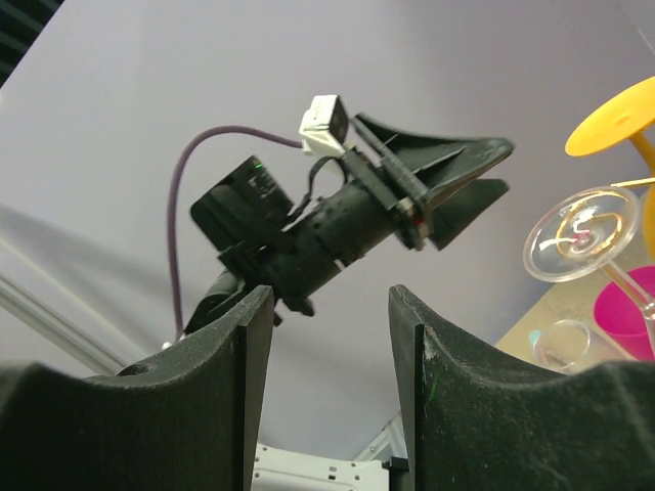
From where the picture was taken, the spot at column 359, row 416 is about 0.805m away.
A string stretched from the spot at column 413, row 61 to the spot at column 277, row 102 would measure 0.235m.
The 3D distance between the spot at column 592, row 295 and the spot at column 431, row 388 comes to 0.673m.
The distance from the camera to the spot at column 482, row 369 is 0.073m.
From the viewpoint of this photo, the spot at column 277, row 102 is 0.667m away.
